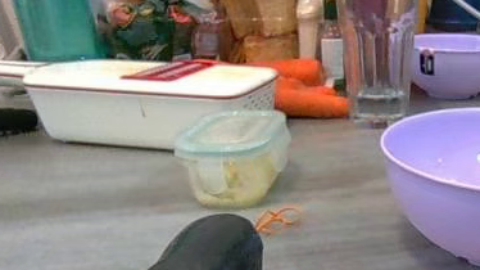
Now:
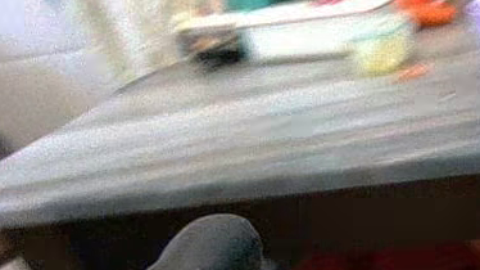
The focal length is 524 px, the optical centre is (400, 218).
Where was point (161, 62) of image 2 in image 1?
out of view
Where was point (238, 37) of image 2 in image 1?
[30, 97]
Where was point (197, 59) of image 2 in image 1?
out of view
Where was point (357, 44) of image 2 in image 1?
[195, 162]
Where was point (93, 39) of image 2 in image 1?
out of view
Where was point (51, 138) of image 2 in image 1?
out of view
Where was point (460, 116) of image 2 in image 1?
out of view
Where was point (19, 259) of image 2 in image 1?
out of view
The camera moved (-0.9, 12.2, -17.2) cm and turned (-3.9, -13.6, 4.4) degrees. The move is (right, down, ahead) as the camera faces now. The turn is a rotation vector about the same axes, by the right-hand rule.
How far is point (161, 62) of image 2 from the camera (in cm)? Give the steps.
Same point in image 1: out of view, so can't triangulate
Depth ≈ 96.0 cm
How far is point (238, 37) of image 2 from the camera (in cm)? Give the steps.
Same point in image 1: (30, 97)
Lens distortion: too large to triangulate
Depth ≈ 70.9 cm
